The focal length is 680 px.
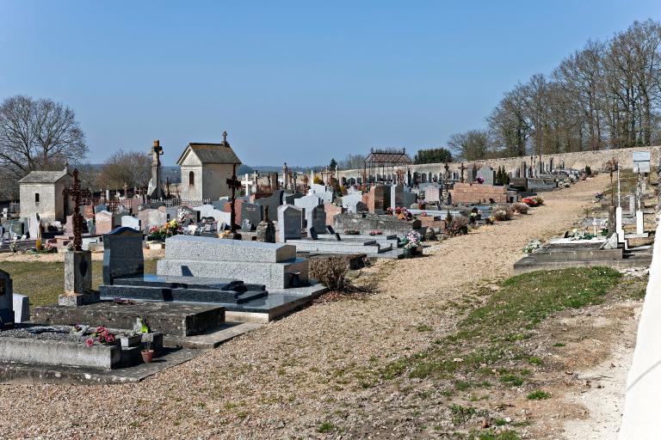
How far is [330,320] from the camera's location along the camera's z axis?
10.8 m

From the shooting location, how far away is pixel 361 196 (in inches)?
1056

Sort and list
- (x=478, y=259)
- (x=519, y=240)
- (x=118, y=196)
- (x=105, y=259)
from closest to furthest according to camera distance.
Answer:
(x=105, y=259)
(x=478, y=259)
(x=519, y=240)
(x=118, y=196)

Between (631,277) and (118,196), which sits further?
(118,196)

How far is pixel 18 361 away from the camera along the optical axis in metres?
8.65

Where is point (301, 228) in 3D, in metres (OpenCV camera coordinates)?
(-0.85, 0.24, 20.30)

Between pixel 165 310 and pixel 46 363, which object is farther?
pixel 165 310

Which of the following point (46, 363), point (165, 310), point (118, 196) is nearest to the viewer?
point (46, 363)

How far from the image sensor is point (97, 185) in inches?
2325

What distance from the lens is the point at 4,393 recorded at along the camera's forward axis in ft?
26.0

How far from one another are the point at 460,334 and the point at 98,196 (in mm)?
40317

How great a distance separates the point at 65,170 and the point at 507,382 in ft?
113

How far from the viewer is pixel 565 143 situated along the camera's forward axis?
6291 cm

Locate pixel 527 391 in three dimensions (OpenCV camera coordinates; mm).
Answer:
(1678, 1465, 5844)

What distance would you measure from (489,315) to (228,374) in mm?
3871

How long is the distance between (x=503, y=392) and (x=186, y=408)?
3126 mm

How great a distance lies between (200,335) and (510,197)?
88.2ft

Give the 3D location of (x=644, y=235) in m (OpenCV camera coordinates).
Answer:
(7.38, 0.37, 16.11)

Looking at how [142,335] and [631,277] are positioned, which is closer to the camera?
[142,335]

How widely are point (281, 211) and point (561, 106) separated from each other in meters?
49.3

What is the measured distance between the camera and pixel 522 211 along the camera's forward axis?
94.3ft

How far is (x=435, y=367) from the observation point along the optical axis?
7270 mm

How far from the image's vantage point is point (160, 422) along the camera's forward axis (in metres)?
6.53
